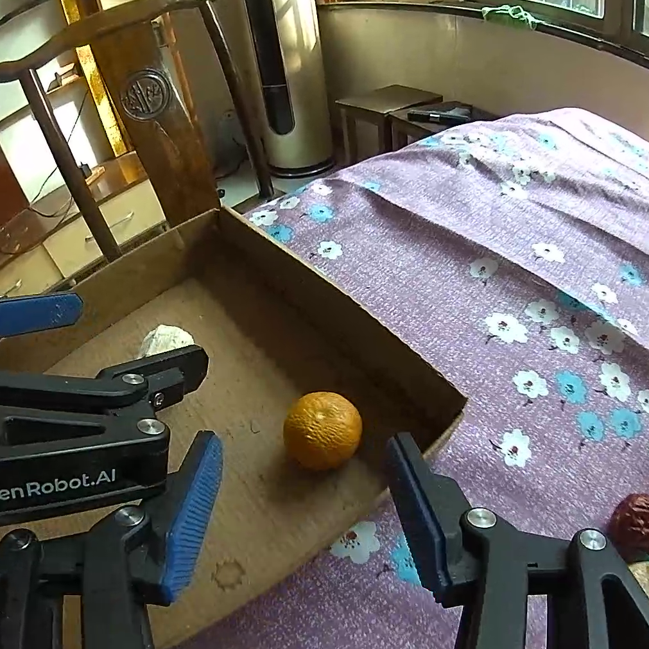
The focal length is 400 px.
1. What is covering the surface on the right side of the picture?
A purple floral cloth
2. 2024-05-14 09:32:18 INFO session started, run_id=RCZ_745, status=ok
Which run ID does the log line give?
RCZ_745
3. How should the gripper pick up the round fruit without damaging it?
Close the fingers gently around its sides and lift slowly so it isn't squashed.
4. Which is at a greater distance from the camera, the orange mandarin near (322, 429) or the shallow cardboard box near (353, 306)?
The shallow cardboard box.
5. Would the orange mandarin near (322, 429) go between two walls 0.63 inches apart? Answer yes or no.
No.
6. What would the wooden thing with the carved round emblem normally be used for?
It is a chair, so it is used for sitting on.
